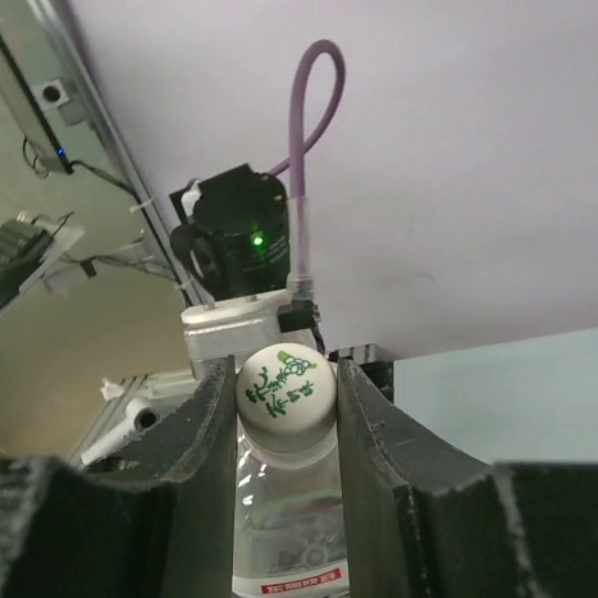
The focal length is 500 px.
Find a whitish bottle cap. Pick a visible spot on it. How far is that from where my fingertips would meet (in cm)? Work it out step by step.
Where the fingertips would meet: pixel (292, 365), depth ≈ 14.9 cm
Whitish bottle cap: pixel (284, 387), depth ≈ 13.9 cm
Forward = object depth - fingertip depth = 13.9 - 14.9 = -1.0 cm
Right of the fingertips ≈ -0.2 cm
Down from the fingertips ≈ 0.5 cm
Distance = sqrt(forward^2 + right^2 + down^2) = sqrt((-1.0)^2 + (-0.2)^2 + 0.5^2) = 1.1 cm
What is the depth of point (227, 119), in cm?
76.9
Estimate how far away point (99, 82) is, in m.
0.77
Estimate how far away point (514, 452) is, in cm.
63.9
